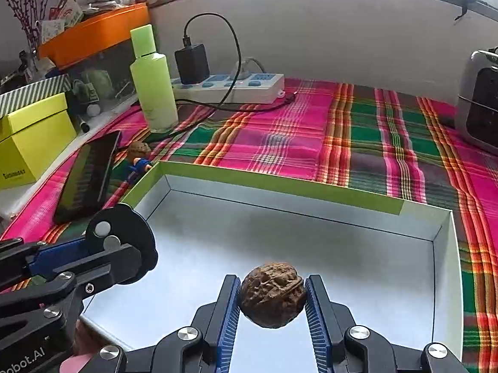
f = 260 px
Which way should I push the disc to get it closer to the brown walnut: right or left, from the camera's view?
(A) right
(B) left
A
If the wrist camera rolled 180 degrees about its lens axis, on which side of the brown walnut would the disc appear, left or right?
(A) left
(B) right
B
